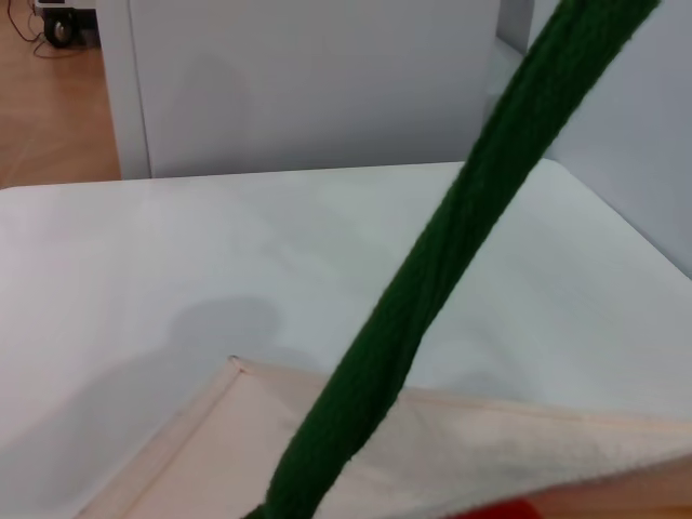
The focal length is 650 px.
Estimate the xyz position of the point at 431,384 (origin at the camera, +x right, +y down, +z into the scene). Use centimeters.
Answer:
(4.7, 7.4, 39.4)

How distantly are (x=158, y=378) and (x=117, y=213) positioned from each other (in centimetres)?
22.2

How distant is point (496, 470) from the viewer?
1.107 ft

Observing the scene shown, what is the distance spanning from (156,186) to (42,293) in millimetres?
178

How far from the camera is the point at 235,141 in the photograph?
666mm

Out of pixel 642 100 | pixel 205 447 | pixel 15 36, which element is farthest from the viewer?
pixel 15 36

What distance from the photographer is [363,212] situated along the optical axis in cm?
58.1

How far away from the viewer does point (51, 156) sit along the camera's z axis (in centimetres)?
208.7

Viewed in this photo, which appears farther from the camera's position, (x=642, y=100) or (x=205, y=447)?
(x=642, y=100)

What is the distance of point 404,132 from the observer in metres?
0.717

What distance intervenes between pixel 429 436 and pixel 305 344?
0.108 metres

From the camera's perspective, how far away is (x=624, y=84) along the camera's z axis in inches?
21.84

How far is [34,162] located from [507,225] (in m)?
1.878

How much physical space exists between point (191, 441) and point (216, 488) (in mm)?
35

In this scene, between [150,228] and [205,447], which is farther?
[150,228]

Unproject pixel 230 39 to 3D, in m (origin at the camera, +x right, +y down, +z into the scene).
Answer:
(-0.114, -0.206, 0.612)

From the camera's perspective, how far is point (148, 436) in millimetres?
358

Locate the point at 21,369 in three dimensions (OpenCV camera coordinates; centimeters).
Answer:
(-20.1, 6.6, 40.0)

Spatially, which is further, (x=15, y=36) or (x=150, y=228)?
(x=15, y=36)

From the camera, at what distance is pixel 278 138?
679 millimetres

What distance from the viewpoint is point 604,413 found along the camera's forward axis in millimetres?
374

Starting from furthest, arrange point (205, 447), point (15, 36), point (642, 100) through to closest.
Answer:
point (15, 36), point (642, 100), point (205, 447)

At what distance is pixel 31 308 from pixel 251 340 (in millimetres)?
155
